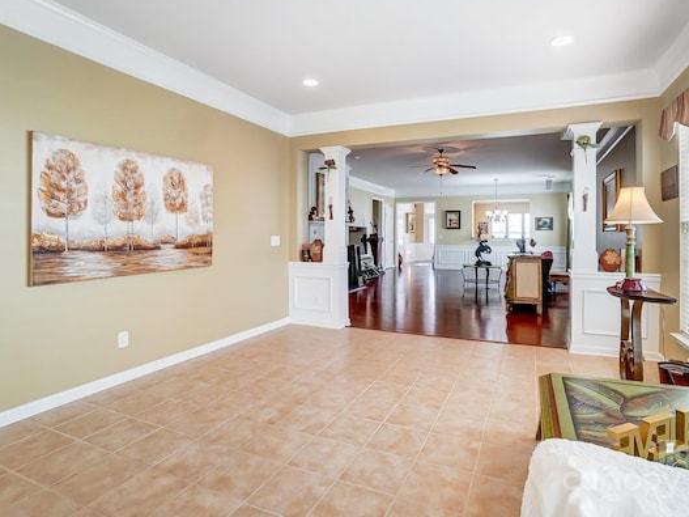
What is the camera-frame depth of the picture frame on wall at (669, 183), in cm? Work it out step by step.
Opposite edges: (669, 167), (669, 200)
Real span across the line of sight ≈ 29.3 cm
Apparent span = 200 − 167 = 33 px
Focal length ≈ 370 px
Distance = focal length × real span / apparent span = 370 × 29.3 / 33 = 328.5 cm
